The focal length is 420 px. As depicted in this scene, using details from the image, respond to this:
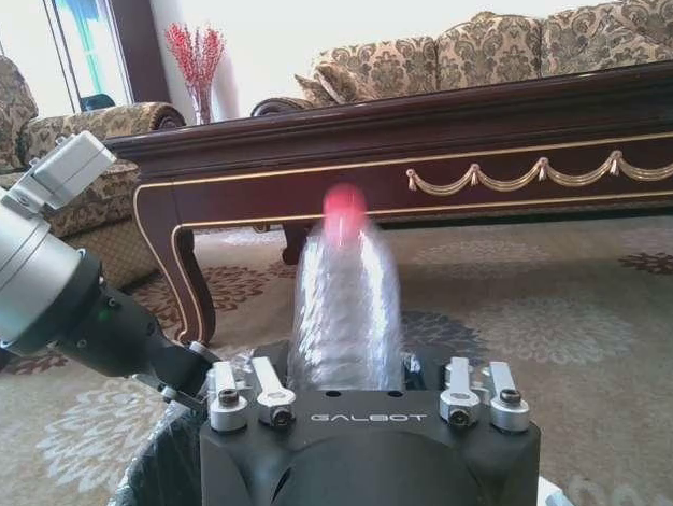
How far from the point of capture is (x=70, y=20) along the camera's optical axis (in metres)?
2.702

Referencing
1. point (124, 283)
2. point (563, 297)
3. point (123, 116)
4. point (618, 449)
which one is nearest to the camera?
point (618, 449)

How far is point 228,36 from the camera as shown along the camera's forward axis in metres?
2.846

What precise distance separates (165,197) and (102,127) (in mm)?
940

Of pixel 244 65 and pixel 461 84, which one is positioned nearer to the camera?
pixel 461 84

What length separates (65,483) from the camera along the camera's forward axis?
63.6cm

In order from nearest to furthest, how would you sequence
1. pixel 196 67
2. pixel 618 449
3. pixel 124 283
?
1. pixel 618 449
2. pixel 124 283
3. pixel 196 67

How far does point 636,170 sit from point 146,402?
3.200ft

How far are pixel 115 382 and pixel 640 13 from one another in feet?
8.710

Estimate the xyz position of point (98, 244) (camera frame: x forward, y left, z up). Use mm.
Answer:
(1342, 766, 26)

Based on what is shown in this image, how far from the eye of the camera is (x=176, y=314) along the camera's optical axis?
49.88 inches

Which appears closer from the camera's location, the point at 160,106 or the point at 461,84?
the point at 160,106

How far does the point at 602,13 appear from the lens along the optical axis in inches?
81.50

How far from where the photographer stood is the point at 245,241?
2.135 metres

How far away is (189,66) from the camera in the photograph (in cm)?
277.7

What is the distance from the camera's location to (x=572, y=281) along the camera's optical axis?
3.856 ft

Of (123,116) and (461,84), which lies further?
(461,84)

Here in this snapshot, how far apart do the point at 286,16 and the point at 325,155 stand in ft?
7.798

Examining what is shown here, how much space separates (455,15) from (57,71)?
8.545 feet

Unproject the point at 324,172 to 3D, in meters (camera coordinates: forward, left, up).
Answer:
(0.804, 0.023, 0.153)

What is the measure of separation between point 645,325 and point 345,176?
71.7 cm

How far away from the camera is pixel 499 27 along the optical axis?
88.09 inches

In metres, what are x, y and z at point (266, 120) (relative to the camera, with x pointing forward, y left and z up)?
(0.773, 0.129, 0.244)
